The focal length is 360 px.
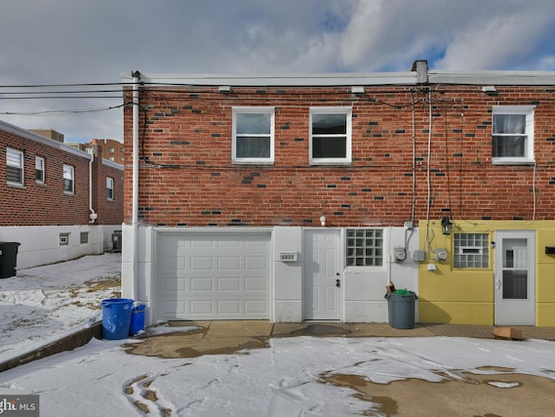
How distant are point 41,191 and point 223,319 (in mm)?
11779

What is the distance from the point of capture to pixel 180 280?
9.07 meters

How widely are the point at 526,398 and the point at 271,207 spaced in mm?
6005

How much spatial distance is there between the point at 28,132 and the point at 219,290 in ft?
38.2

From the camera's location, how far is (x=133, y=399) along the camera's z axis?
4741 millimetres

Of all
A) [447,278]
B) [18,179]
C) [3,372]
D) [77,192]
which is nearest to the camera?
[3,372]

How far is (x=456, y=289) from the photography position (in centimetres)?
868

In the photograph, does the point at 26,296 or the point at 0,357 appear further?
the point at 26,296

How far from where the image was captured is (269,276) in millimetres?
9068

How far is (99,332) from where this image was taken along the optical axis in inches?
303

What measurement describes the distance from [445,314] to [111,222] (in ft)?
64.5

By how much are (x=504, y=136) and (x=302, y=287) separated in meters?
6.25

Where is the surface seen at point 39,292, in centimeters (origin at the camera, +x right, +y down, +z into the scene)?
(-681, 240, 1052)

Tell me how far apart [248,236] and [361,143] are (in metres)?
3.65

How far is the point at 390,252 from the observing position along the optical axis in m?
8.81

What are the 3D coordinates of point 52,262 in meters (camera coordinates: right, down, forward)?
(-10.08, 2.40, 16.43)

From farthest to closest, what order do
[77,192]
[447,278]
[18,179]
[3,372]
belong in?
[77,192], [18,179], [447,278], [3,372]

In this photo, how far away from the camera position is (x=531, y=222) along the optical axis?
8651 millimetres

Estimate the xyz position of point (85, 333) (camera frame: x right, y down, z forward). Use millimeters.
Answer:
(-3799, 2469, 7252)

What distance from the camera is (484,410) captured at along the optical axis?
15.1 ft

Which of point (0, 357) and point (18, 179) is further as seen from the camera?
point (18, 179)

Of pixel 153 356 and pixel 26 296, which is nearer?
pixel 153 356

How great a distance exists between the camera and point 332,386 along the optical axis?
5229mm
